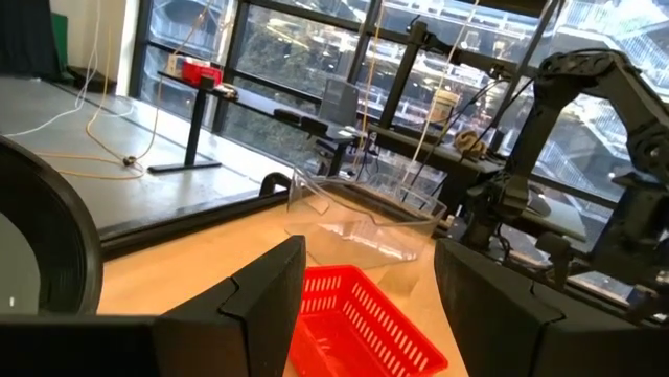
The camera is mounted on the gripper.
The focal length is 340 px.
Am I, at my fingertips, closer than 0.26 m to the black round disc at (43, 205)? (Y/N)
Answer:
Y
